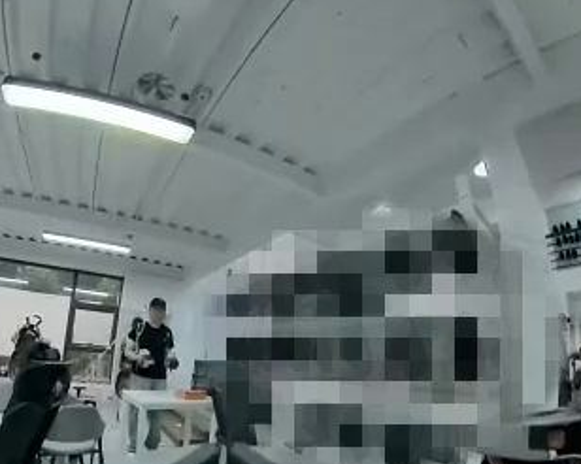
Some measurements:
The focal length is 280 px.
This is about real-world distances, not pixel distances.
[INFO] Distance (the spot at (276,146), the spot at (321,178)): 0.59m
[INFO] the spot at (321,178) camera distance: 2.85m
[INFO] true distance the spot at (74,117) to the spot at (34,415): 2.20m
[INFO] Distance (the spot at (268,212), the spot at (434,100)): 2.10m
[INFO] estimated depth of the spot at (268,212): 3.52m
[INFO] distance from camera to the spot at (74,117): 1.86m
